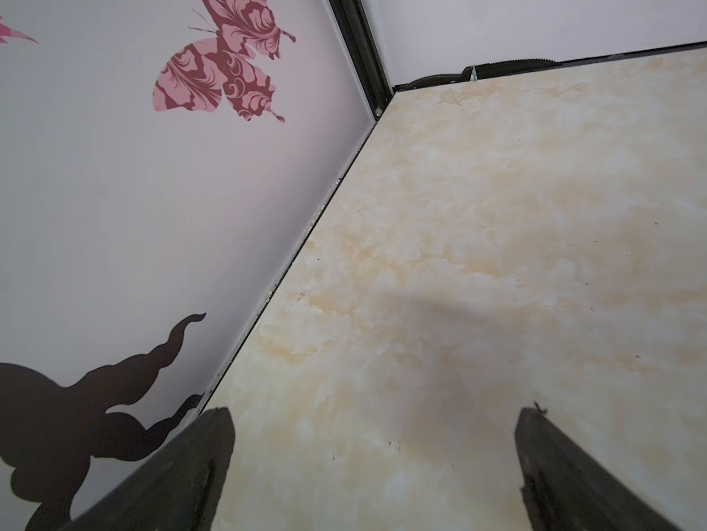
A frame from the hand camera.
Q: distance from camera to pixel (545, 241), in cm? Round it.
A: 22 cm.
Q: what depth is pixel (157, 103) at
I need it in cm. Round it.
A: I'd say 28 cm.
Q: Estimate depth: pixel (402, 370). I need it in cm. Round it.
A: I'd say 22 cm.
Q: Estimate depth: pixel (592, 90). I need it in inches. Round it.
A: 11 in.
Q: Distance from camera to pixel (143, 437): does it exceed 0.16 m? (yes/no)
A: Yes.
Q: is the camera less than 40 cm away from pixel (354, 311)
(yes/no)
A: Yes.
